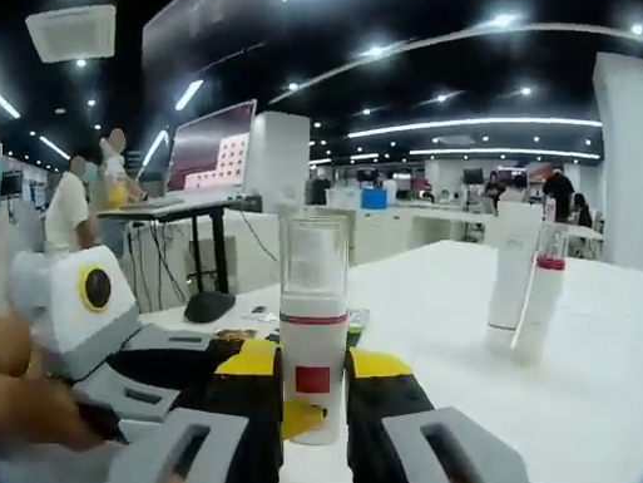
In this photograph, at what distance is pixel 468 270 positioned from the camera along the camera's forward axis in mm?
667

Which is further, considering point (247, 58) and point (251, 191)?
point (251, 191)

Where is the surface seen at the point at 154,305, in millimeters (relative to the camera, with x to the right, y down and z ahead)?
(-1088, 427, 1458)

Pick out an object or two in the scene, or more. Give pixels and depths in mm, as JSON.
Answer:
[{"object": "monitor", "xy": [212, 151], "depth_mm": 631}]

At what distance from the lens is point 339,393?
0.106 meters

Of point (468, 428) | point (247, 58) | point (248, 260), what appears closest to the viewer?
point (468, 428)

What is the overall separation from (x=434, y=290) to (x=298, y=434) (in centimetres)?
49.4

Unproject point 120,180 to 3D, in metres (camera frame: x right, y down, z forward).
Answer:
(-0.515, -0.155, 0.527)

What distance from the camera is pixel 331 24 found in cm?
214.8

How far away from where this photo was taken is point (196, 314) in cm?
37.0

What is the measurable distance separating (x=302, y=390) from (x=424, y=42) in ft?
10.558

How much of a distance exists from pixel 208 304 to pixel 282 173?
14.568 ft

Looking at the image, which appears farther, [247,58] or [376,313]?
[247,58]

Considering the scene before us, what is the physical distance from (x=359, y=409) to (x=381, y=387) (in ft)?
0.047

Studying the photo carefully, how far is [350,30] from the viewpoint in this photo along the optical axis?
7.365 ft

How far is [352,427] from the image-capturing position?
0.227 feet

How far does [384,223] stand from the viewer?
2.849 meters

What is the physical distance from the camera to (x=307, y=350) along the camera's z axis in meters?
0.106
